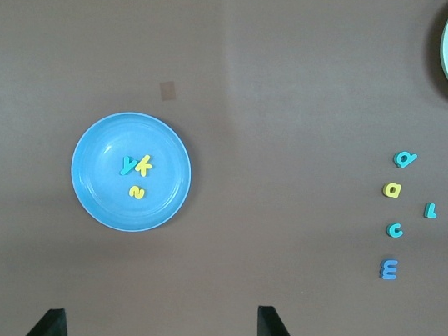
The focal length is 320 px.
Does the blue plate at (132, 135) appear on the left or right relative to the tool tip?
I'd say left.
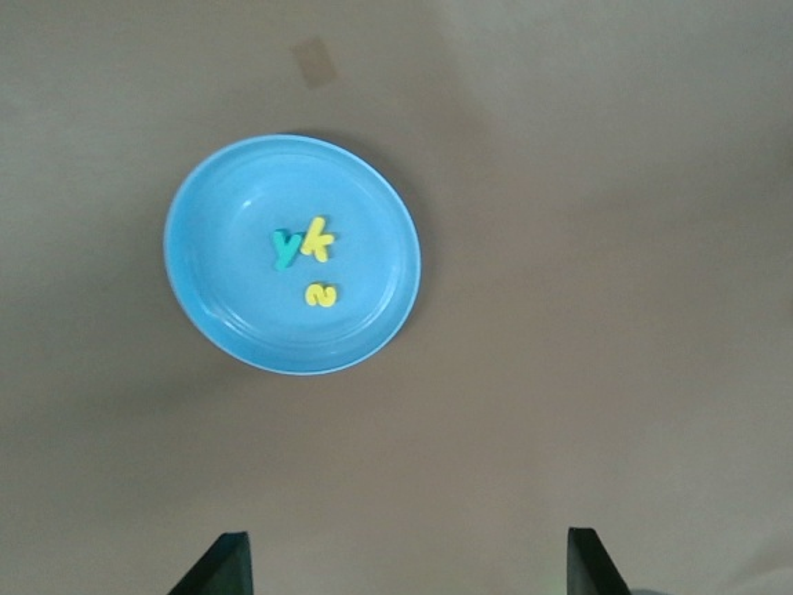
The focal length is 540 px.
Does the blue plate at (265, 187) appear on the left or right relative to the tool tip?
I'd say left.
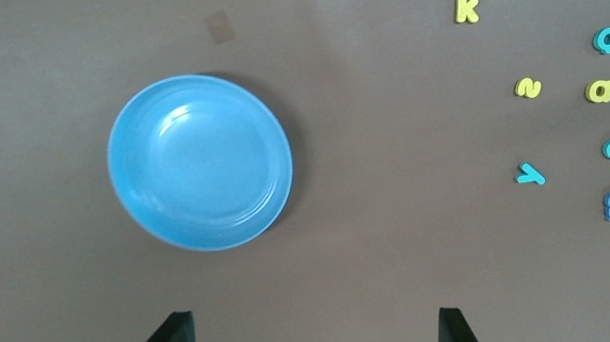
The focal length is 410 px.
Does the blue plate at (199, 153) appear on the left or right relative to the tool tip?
I'd say left.
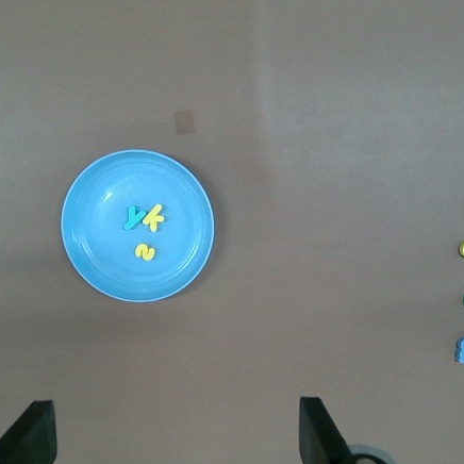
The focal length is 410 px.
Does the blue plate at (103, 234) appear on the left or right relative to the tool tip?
I'd say left.
